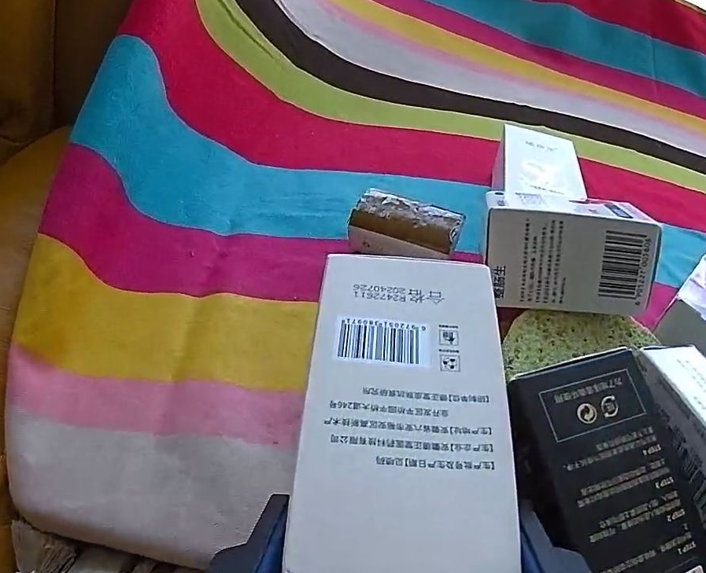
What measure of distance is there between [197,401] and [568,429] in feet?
0.407

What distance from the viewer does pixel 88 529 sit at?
133 mm

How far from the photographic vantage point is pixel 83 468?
14.4 centimetres

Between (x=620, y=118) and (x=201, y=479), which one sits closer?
(x=201, y=479)

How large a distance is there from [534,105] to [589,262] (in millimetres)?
270

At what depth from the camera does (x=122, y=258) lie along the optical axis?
20.5cm

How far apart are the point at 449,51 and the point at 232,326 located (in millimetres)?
372

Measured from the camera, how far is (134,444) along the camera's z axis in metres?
0.152

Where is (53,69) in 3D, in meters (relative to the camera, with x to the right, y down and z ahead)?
(-0.222, -0.172, 0.286)

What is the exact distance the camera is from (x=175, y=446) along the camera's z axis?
0.152 metres

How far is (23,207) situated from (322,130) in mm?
189

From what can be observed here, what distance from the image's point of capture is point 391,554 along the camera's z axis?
0.274ft

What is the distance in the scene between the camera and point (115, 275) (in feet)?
0.657

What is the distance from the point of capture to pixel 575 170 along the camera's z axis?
22.7 cm

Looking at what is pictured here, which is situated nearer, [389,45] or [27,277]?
[27,277]

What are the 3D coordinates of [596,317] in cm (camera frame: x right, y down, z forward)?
(9.8, 1.0, 17.9)

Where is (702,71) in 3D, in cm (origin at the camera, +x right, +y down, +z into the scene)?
(42.5, -30.4, 45.8)

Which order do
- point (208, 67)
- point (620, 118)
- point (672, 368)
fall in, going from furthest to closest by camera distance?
point (620, 118) > point (208, 67) > point (672, 368)

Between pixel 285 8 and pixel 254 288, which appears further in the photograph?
pixel 285 8

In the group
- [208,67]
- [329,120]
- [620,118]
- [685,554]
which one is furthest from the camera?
[620,118]

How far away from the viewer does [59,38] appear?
0.273 meters

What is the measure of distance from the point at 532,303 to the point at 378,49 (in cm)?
31.3

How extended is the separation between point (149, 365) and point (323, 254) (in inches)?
3.60
